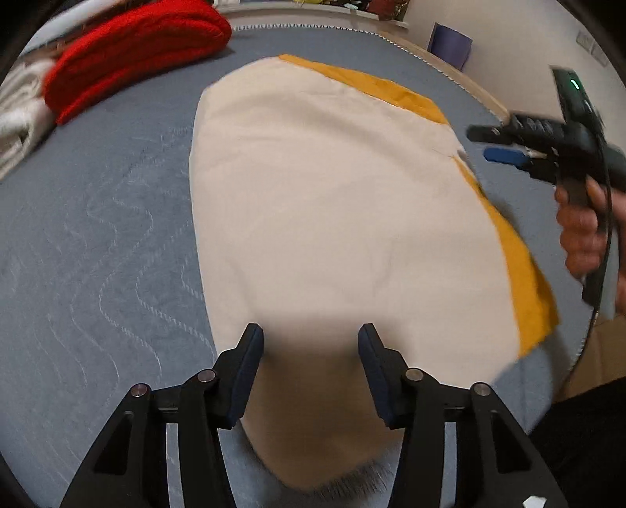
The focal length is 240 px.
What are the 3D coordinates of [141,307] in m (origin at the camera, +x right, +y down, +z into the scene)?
(-0.149, 0.037, 0.169)

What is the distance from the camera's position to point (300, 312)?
14.0 centimetres

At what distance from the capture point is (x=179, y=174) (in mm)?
232

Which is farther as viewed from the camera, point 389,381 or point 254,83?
point 254,83

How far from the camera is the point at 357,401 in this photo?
0.420ft

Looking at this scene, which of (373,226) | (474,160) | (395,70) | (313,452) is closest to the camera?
(313,452)

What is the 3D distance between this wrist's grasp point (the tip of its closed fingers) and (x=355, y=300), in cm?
3.4

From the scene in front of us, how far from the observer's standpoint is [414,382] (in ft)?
0.233

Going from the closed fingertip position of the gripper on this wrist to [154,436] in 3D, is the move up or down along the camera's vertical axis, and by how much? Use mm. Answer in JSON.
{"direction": "down", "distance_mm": 22}

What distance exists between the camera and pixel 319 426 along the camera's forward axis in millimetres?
123

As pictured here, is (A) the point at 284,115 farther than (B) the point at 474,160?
No

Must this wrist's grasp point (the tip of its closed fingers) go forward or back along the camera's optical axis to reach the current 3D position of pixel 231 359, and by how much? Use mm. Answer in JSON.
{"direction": "back", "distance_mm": 43}

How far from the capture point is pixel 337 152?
0.182 metres

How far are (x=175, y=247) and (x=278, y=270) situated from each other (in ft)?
0.390

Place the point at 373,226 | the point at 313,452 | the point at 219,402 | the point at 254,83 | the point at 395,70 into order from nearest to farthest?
the point at 219,402
the point at 313,452
the point at 373,226
the point at 254,83
the point at 395,70

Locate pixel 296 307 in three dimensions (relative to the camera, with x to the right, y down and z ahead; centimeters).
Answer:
(-0.9, 2.5, 14.1)

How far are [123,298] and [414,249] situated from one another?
0.826ft

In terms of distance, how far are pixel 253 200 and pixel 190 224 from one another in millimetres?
91

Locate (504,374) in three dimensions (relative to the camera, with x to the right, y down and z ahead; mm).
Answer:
(204, 116, 172)

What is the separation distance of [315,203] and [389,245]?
60mm

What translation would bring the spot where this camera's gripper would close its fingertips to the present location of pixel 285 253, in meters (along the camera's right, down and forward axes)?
(-0.016, -0.042, 0.019)

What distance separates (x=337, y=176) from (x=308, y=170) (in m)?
0.023

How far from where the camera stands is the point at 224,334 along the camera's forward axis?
142mm

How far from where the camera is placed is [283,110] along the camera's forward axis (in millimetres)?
188

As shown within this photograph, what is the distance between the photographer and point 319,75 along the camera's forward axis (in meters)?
0.206

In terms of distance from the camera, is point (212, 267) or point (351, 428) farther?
point (212, 267)

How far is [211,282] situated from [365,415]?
0.134 m
